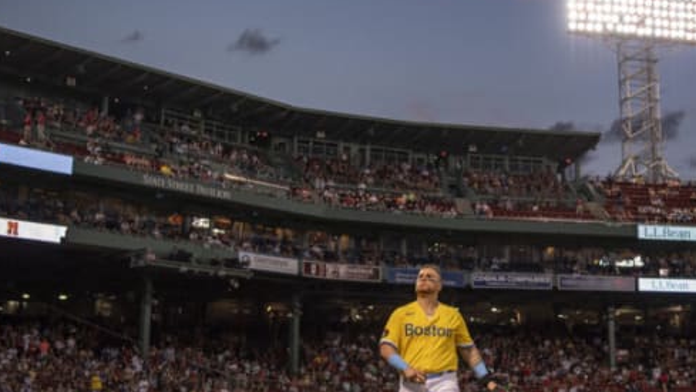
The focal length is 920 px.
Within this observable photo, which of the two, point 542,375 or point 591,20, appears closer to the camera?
point 542,375

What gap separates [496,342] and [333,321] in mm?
9293

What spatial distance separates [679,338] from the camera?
179ft

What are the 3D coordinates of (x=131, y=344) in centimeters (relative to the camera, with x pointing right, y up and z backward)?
(-992, -680, -4227)

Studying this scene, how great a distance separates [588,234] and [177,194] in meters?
23.4

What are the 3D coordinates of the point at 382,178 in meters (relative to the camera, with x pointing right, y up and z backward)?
(2.07, 1.03, -55.27)

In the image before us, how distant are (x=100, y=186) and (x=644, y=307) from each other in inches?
1294

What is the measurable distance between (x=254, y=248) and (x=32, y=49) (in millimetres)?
13982

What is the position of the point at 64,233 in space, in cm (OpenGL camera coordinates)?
(-1120, -147, -3671)

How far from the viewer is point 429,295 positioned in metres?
8.74

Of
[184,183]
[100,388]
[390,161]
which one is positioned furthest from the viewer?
[390,161]

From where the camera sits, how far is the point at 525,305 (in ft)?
180

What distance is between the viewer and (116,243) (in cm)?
3886

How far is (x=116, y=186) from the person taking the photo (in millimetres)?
42189

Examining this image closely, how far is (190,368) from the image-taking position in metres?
41.0

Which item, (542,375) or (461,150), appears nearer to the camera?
(542,375)

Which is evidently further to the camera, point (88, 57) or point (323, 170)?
point (323, 170)

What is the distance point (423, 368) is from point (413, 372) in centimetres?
28

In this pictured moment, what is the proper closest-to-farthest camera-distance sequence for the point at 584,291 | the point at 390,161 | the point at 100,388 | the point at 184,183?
the point at 100,388
the point at 184,183
the point at 584,291
the point at 390,161

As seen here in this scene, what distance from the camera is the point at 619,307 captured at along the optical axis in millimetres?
53829

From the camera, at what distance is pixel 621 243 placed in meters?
53.6

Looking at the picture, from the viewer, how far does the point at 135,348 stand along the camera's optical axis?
40.9 metres

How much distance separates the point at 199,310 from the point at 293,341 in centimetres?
657
